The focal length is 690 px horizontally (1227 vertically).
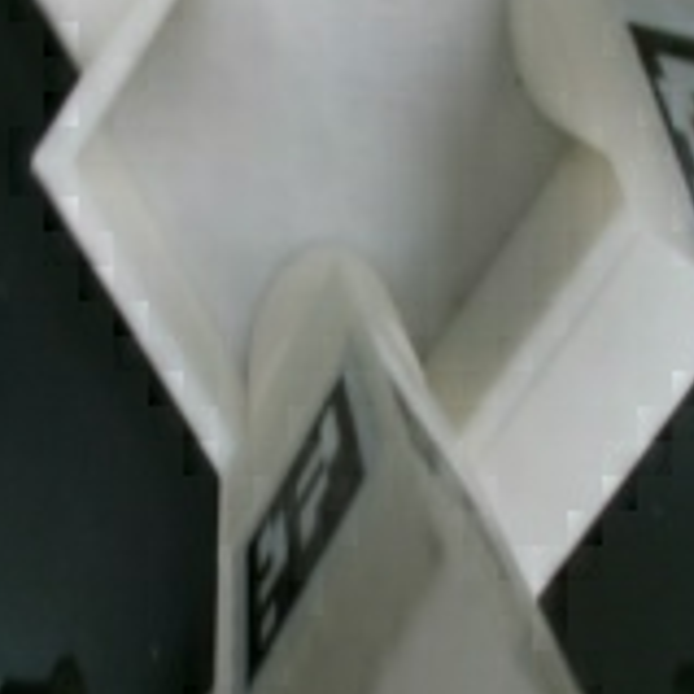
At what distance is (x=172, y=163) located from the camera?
13.3cm

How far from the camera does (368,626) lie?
0.064 metres

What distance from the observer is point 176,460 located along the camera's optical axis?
0.145 m

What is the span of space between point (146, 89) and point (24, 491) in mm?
54

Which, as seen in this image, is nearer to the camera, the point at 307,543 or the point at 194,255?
the point at 307,543

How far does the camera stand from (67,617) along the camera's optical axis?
0.485 feet

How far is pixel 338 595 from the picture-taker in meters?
0.071

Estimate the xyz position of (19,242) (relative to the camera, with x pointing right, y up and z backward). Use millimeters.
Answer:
(-64, 11, -133)

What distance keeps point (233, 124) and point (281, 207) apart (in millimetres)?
13

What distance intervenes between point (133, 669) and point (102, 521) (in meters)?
0.021

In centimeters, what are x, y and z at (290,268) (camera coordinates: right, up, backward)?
(-1.1, 0.9, -13.9)

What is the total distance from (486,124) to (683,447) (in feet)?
0.217

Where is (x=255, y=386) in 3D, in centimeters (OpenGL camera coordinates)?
(-1.7, -0.4, -13.0)

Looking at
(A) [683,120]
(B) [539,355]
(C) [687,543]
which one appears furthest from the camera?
(C) [687,543]

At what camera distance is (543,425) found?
125 mm

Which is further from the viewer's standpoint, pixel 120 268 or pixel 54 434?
pixel 54 434

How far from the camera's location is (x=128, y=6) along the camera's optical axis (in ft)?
0.341

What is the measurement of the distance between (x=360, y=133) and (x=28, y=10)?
0.063 m

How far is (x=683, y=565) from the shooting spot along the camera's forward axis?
16.8 cm

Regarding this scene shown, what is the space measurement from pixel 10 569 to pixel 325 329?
0.261 feet

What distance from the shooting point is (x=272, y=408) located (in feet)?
0.378

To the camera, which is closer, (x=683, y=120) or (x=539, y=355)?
(x=683, y=120)

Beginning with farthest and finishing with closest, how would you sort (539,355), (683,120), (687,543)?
(687,543) > (539,355) > (683,120)
